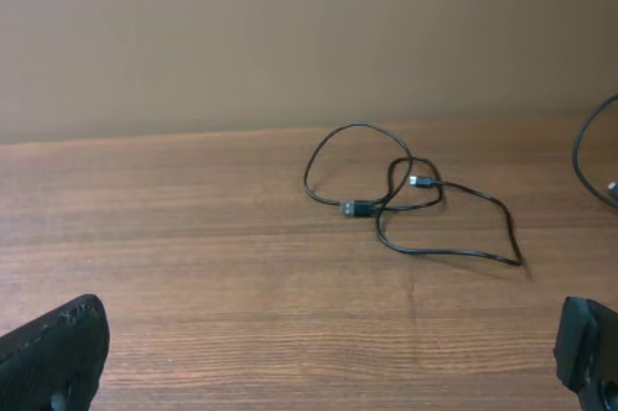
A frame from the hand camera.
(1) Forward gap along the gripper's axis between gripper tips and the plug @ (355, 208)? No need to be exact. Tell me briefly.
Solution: 12 inches forward.
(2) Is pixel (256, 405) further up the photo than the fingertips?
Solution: No.
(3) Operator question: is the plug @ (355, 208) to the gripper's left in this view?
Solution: no
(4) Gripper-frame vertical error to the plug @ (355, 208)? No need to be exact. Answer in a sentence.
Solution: It's 6 inches down in the gripper's frame.
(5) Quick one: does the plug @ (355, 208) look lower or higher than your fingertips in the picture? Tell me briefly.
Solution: The plug @ (355, 208) is higher in the picture.
